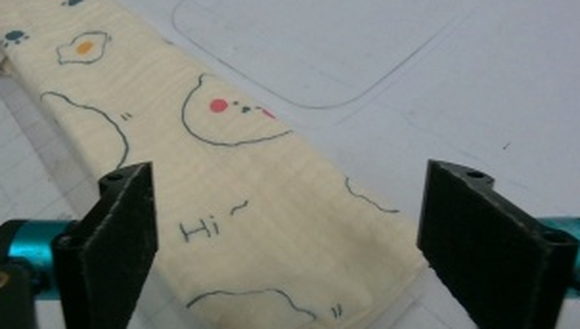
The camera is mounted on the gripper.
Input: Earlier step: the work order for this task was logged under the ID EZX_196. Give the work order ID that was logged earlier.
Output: EZX_196
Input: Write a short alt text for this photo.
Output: Gripper over a cream cartoon-print cloth
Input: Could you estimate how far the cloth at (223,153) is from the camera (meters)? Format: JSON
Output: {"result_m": 0.161}
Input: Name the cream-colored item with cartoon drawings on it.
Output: A folded cloth
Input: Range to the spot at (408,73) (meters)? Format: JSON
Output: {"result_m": 0.199}
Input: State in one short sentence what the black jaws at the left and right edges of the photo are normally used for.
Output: They are used for gripping and holding objects.
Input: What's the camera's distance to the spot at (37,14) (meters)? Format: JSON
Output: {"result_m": 0.235}
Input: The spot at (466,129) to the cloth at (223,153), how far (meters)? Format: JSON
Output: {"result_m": 0.099}
